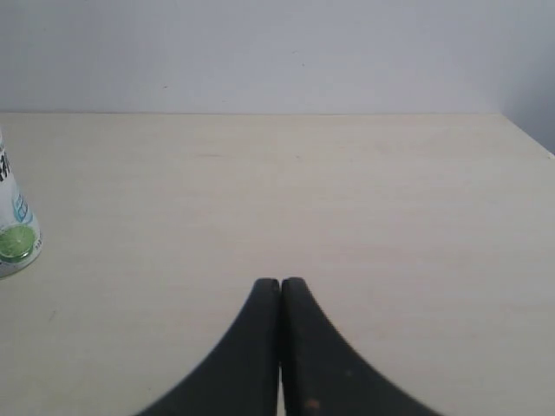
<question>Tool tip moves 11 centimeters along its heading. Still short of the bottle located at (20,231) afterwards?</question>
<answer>Yes.</answer>
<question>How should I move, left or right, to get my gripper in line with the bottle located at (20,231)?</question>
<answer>left</answer>
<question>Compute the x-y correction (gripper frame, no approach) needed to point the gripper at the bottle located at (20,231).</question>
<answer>Left by 21.0 centimeters, then down by 8.2 centimeters.</answer>
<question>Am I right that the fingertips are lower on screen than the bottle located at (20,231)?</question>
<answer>Yes.</answer>
